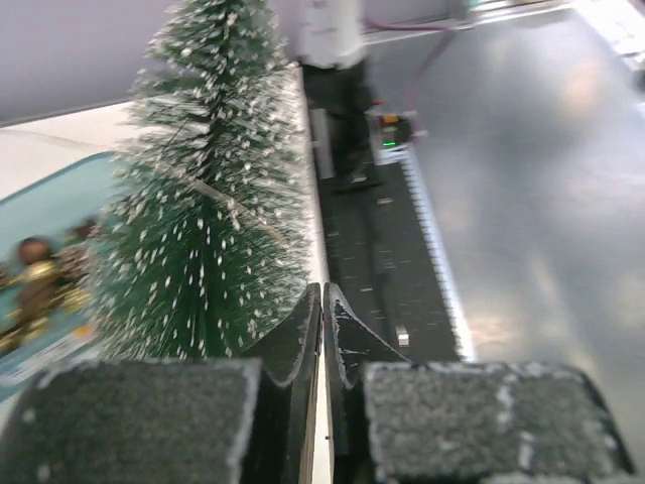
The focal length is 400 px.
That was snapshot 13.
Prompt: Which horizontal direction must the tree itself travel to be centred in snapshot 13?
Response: Right.

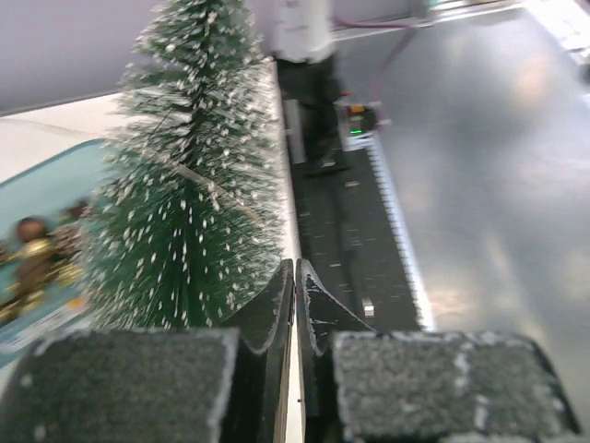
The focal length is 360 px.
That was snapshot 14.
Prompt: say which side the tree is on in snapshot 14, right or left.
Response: Left.

